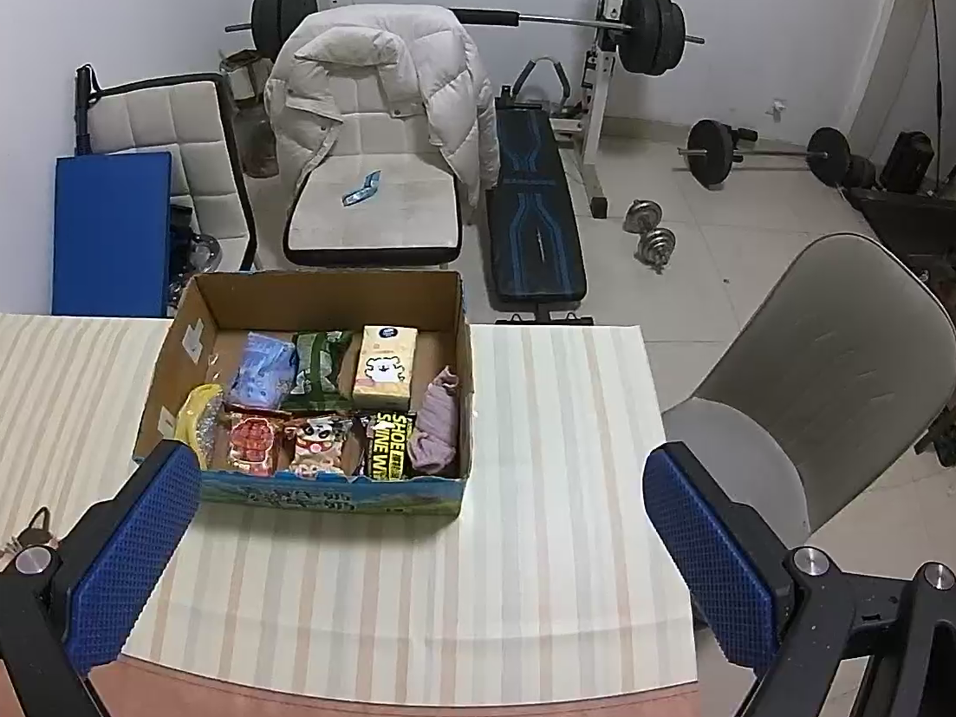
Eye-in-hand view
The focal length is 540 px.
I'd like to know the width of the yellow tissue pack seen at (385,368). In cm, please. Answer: Roughly 6.0 cm.
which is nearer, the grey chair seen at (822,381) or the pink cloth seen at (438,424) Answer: The pink cloth.
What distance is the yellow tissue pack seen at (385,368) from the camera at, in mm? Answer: Roughly 567 mm.
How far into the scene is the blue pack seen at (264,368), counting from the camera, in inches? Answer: Roughly 22.7 in.
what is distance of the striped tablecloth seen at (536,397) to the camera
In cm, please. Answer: Roughly 60.1 cm.
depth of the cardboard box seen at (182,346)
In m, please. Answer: Roughly 0.563 m.
